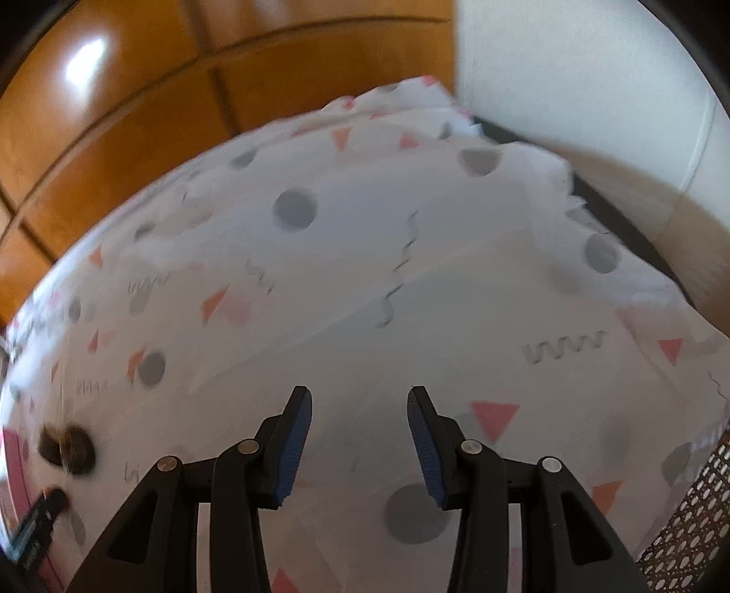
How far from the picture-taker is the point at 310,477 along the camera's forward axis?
122mm

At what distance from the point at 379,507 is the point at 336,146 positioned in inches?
11.95

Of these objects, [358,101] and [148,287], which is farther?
[358,101]

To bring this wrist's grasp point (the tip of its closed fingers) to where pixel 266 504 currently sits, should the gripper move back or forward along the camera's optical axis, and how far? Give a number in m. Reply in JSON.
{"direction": "back", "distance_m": 0.068}

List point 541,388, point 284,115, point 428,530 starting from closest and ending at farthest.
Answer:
point 428,530, point 541,388, point 284,115

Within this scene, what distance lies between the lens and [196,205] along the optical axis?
0.767ft

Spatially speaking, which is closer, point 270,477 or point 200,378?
point 270,477

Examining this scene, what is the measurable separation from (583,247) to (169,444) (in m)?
0.306

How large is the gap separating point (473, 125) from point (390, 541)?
412mm

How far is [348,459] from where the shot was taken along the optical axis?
12.6 centimetres

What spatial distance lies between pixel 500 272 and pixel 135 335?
11.39 inches

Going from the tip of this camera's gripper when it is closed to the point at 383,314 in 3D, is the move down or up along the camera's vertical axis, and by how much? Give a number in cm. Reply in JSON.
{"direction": "up", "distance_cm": 3.9}

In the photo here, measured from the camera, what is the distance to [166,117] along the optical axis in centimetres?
22.9

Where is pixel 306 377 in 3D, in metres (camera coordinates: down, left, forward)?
(0.033, 0.029, 0.151)

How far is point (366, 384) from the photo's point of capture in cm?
14.5

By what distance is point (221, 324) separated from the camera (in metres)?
0.175

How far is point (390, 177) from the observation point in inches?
6.88

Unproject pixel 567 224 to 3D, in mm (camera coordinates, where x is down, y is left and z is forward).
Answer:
(-64, -143, 145)

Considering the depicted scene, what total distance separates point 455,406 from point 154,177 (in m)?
0.445

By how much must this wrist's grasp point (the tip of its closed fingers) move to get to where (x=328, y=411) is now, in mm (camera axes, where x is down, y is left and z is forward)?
(12, 17, 11)

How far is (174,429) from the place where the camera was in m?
0.140

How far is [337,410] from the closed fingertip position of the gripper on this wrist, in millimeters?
20

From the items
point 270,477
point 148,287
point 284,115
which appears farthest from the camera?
point 284,115

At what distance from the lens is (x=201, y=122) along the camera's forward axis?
263mm

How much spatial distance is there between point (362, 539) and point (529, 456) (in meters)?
0.093

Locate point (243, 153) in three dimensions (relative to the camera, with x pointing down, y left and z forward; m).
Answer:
(-0.220, 0.153, 0.304)

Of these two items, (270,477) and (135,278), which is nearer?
(270,477)
